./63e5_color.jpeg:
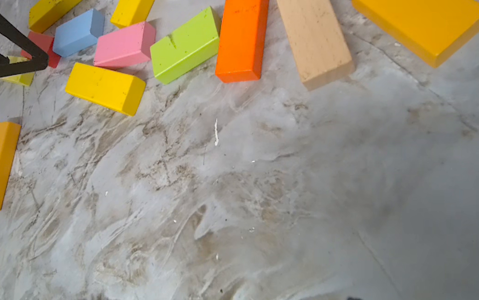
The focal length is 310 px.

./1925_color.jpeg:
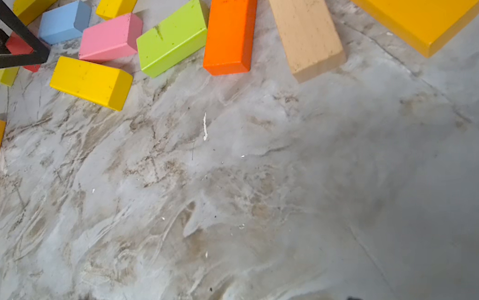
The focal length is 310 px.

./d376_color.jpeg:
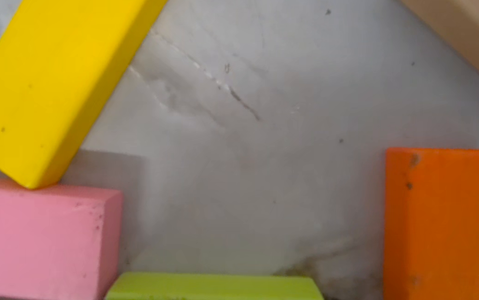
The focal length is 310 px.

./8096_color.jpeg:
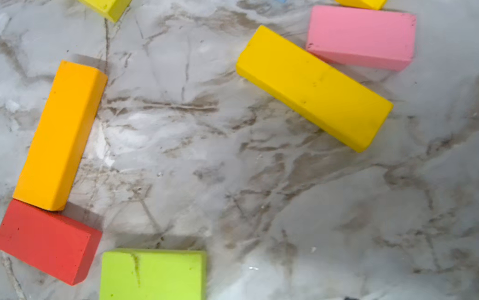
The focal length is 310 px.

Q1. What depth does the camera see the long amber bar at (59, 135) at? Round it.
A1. ~0.19 meters

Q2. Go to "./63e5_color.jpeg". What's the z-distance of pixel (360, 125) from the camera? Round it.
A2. ~0.18 meters

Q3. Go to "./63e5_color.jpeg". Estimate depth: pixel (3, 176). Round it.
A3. ~0.32 meters

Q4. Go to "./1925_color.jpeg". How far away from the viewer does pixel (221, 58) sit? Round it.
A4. ~0.20 meters

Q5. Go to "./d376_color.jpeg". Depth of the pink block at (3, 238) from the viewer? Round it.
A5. ~0.08 meters

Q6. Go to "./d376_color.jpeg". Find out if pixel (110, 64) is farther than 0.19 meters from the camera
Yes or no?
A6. no

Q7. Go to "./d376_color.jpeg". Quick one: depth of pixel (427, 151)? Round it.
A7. ~0.09 meters

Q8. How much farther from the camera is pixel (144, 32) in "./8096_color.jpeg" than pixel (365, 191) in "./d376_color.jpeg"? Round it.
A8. 0.12 meters

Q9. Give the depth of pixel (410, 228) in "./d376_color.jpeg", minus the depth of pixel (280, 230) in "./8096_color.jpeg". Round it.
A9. -0.10 meters

